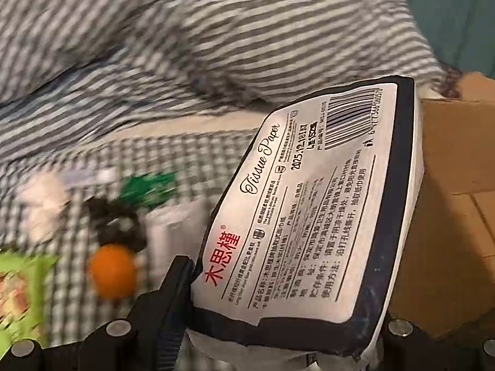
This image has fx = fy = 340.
width of the green snack bag at (148,192) in scene - 0.04 m
camera-to-cardboard box at (477,277) distance - 0.18 m
the green snack bag at (148,192) z distance from camera - 0.38 m
